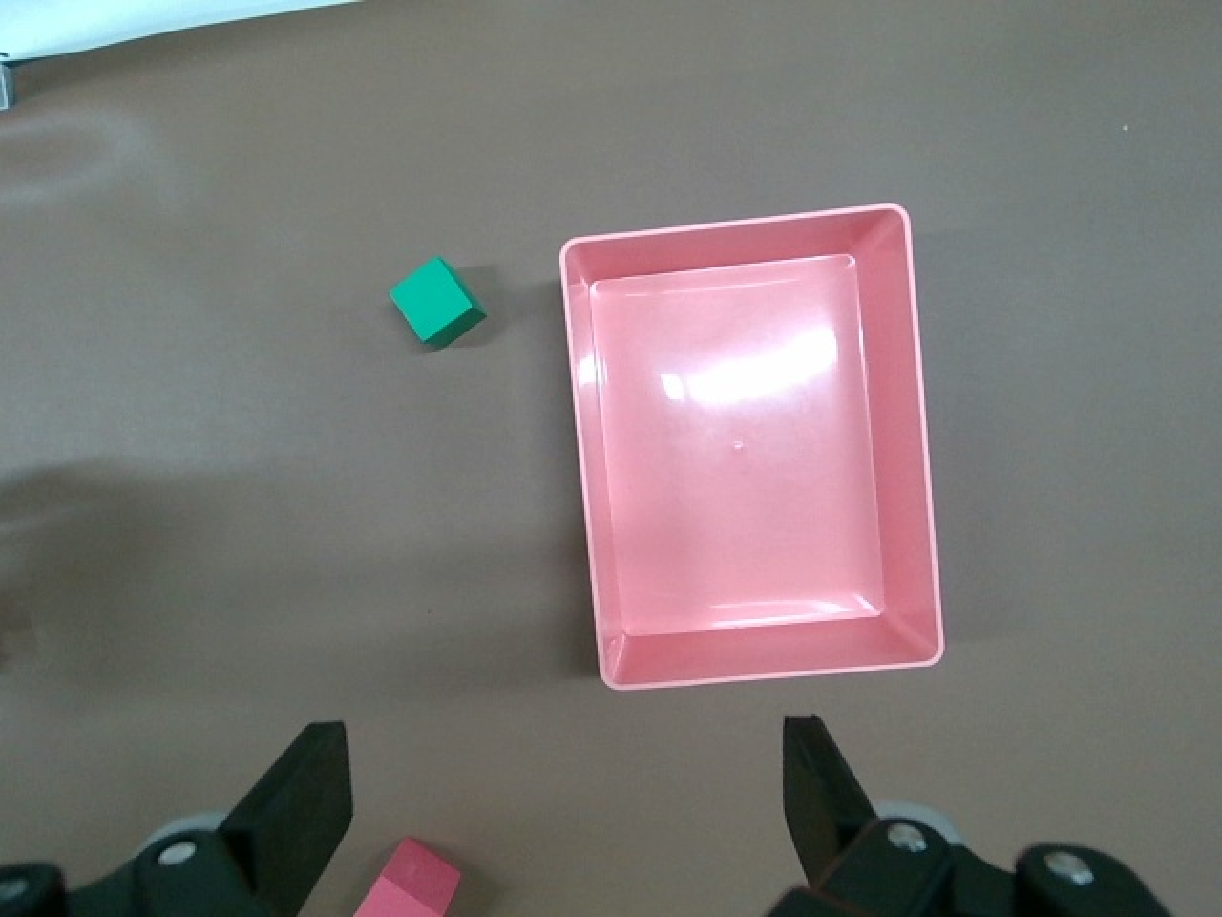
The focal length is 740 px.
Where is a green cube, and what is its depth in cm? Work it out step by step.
Pixel: (436, 304)
Edge pixels: (412, 271), (459, 335)
Size in the image = √((459 - 412)² + (335 - 271)²) = 79 px
Real size ≈ 6.0 cm
Depth = focal length · real size / size in the image = 740 · 6.0 / 79 = 56.2 cm
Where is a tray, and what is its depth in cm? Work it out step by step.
Pixel: (917, 440)
Edge pixels: (732, 221), (771, 676)
Size in the image = √((771 - 732)² + (676 - 221)²) = 457 px
Real size ≈ 32.5 cm
Depth = focal length · real size / size in the image = 740 · 32.5 / 457 = 52.6 cm
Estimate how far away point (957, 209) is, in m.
0.588
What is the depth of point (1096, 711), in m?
0.602
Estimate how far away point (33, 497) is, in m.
0.653
